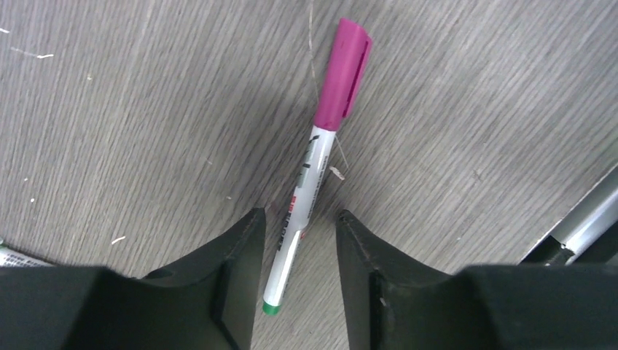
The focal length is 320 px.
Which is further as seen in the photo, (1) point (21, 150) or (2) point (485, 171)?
(1) point (21, 150)

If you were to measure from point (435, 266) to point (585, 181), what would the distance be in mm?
73

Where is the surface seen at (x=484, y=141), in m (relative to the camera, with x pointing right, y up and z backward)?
(0.077, 0.016, -0.134)

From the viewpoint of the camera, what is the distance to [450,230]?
14.7 centimetres

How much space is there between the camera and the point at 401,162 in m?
0.140

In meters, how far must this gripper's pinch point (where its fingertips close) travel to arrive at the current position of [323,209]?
0.013

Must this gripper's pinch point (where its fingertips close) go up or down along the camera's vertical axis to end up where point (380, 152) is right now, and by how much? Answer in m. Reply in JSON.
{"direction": "up", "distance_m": 0.030}

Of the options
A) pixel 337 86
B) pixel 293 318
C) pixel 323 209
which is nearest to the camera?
pixel 337 86

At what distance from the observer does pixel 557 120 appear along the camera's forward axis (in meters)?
0.128

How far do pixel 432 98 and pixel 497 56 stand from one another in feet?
0.093

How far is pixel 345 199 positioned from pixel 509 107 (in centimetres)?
7.9

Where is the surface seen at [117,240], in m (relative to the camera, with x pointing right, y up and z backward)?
(-0.102, -0.033, -0.170)

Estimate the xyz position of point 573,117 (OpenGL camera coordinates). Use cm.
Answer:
(10.9, 2.5, -12.7)

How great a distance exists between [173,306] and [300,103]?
10.5cm

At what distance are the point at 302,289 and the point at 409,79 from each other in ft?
0.376

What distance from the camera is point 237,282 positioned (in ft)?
0.300

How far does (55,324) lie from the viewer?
0.031 meters

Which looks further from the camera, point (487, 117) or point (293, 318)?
point (293, 318)

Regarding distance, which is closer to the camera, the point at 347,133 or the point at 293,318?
the point at 347,133

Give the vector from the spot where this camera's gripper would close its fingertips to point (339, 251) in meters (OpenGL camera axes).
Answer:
(0.018, -0.014, 0.009)

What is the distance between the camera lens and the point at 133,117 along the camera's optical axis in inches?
5.85

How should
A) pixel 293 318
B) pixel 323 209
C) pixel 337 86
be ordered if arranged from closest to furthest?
pixel 337 86, pixel 323 209, pixel 293 318

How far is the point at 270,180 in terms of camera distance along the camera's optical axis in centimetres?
15.0

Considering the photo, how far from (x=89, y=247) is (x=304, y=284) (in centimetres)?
12.2

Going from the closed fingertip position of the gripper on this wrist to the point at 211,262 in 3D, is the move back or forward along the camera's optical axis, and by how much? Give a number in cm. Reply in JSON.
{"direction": "back", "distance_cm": 6.5}

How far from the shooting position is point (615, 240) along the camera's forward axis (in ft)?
0.442

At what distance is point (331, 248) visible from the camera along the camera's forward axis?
0.515 feet
